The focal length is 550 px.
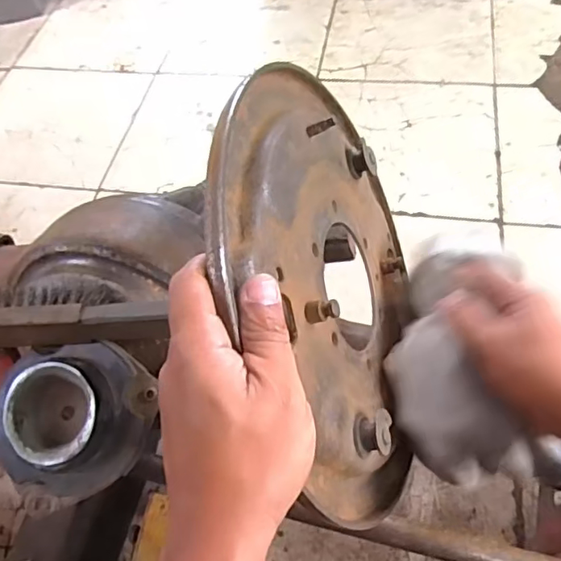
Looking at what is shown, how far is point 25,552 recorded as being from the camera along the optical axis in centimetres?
60.4

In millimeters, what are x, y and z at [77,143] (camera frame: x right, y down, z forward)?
(-427, -289, 1155)

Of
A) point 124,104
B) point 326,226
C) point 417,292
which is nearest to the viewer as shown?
point 326,226

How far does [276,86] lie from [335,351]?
0.583ft

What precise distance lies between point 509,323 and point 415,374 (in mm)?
72

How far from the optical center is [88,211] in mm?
528

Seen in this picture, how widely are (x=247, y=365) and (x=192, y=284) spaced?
0.04 meters

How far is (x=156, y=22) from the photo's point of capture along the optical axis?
1.36 meters

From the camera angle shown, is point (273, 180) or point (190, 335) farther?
point (273, 180)

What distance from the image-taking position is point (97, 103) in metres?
1.19

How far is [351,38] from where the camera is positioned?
1.28 meters

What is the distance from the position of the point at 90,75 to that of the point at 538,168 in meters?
0.98

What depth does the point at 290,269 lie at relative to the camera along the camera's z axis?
1.005 ft

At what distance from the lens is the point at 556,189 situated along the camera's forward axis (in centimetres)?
100.3

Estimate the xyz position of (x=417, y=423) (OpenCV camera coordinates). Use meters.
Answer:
(0.093, 0.097, 0.372)

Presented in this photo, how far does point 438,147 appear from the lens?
1.11m

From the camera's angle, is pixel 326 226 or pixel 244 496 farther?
pixel 326 226

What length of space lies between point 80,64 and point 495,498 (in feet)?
4.02

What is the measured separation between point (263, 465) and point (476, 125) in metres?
1.06

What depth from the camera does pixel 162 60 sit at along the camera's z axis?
131.2 cm

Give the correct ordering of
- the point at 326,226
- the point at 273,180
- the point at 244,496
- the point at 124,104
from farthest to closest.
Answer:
the point at 124,104, the point at 326,226, the point at 273,180, the point at 244,496

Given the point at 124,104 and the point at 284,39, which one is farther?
the point at 284,39

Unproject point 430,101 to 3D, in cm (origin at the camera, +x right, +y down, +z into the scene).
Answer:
(32.2, -38.2, 117.4)
